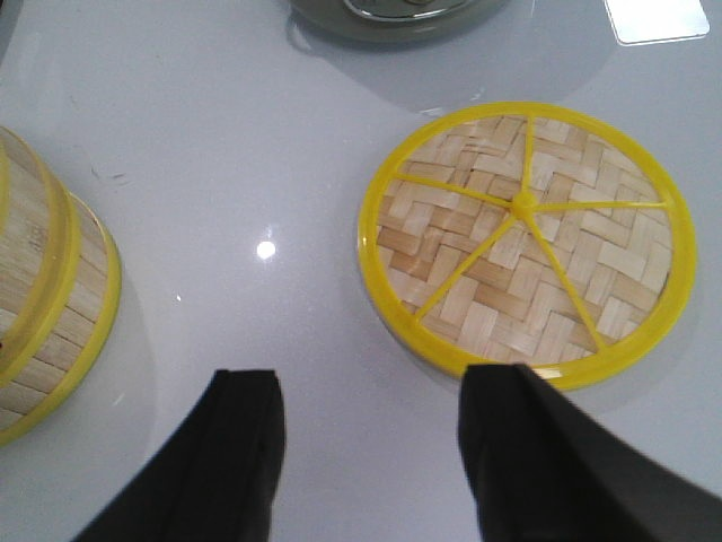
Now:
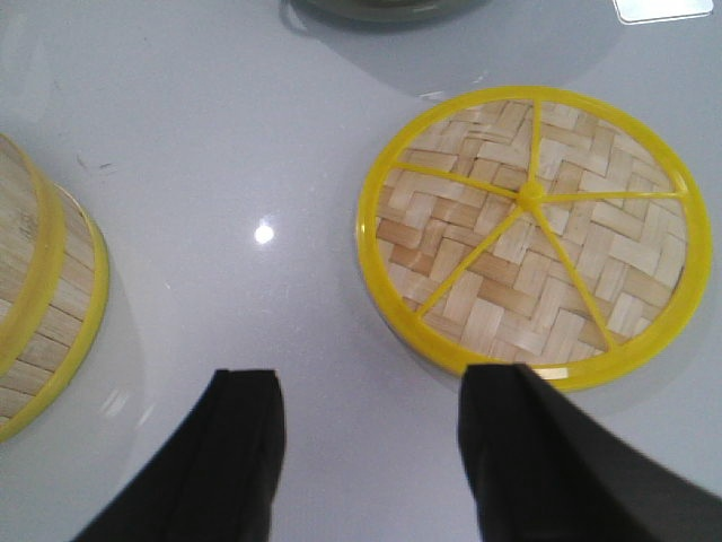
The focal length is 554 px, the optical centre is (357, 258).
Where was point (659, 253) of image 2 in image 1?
[646, 260]
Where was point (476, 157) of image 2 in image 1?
[472, 169]
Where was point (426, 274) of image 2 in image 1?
[425, 279]
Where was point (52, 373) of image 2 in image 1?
[65, 372]
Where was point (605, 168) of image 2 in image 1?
[594, 180]
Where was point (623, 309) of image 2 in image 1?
[611, 313]
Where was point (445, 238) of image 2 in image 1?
[442, 245]
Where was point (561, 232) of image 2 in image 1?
[552, 239]
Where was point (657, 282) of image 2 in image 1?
[643, 288]
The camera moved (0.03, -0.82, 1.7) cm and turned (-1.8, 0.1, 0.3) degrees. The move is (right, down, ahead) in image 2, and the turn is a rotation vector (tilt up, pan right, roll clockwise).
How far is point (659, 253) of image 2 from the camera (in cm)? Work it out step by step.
Match in image 1: (646, 260)
Lens distortion: small
Without the rotation = (646, 260) rotated by (1.8, -0.1, -0.3) degrees = (645, 241)
Disparity in x = 645 - 659 = -14 px
Pixels from centre = 645 - 357 = 288 px
Depth = (focal length * move right - pixels from centre * move ahead) / disparity = (554 * 0.03 - 288 * 1.7) / (-14) = (16.62 - 489.6) / (-14) = -472.98 / (-14) = 33.8 cm
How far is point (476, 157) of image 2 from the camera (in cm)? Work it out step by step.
Match in image 1: (472, 169)
Lens distortion: small
Without the rotation = (472, 169) rotated by (1.8, -0.1, -0.3) degrees = (471, 150)
Disparity in y = 150 - 157 = -7 px, too small to triangulate
Estimated depth ≈ 37.1 cm
